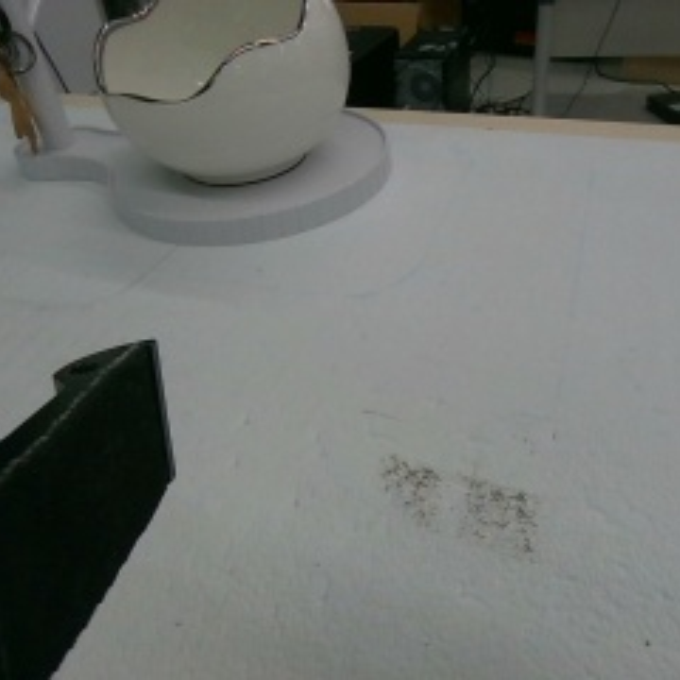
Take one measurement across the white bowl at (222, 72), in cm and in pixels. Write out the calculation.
Real size ~ 12.4 cm
Edges: (103, 92), (344, 92)
Size in the image = 344 - 103 = 241 px
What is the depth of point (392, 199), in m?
0.35
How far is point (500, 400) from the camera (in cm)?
22.2
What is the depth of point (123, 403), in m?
0.08
